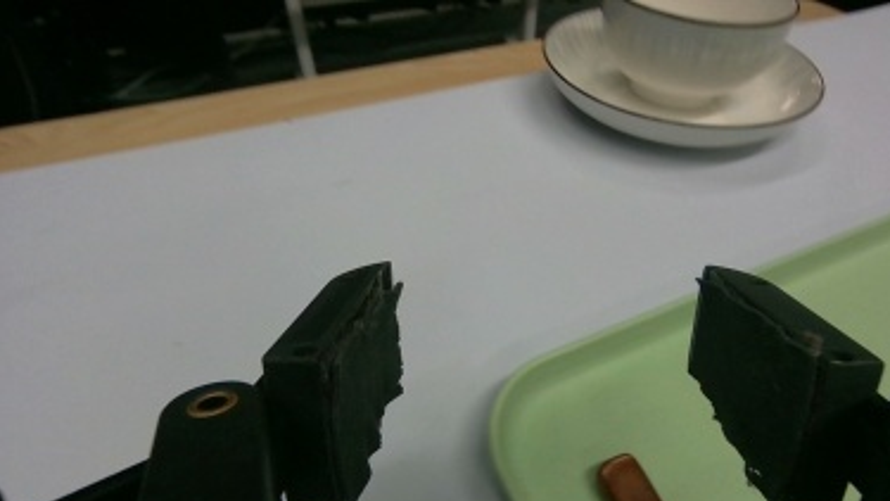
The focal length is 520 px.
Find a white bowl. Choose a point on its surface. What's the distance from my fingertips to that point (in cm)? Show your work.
Where the fingertips would meet: at (545, 314), depth ≈ 11.2 cm
White bowl: at (691, 46), depth ≈ 28.4 cm
Forward = object depth - fingertip depth = 28.4 - 11.2 = 17.2 cm
Right of the fingertips ≈ 9.8 cm
Down from the fingertips ≈ -13.9 cm
Straight-line distance = √(forward² + right² + down²) = √(17.2² + 9.8² + (-13.9)²) = 24.2 cm
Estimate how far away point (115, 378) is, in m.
0.194
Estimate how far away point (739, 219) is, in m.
0.274
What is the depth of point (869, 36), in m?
0.464
